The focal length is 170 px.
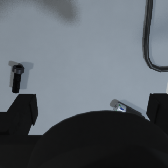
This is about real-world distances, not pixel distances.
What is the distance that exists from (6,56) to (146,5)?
0.190 meters

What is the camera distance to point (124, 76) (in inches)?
9.59

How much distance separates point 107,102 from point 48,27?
138mm

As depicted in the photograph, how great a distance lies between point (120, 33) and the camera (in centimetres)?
21.9

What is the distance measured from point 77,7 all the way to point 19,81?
12.4cm

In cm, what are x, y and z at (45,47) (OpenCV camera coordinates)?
(-5.1, -4.9, 22.2)

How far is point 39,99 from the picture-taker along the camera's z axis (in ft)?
0.837

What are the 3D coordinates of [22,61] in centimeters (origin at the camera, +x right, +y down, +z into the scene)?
(-8.4, -3.0, 22.9)

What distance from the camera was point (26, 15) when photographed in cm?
20.5

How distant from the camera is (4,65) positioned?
0.755ft

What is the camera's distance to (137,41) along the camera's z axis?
223 mm

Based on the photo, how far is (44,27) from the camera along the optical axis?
21.1cm

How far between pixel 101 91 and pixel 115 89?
21 mm

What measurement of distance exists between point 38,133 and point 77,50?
0.155m

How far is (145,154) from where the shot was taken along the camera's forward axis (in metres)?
0.047

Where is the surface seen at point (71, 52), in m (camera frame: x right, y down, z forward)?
(-0.017, -0.042, 0.226)

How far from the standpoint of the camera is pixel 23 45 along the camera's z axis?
8.66 inches

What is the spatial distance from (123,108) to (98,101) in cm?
3.9
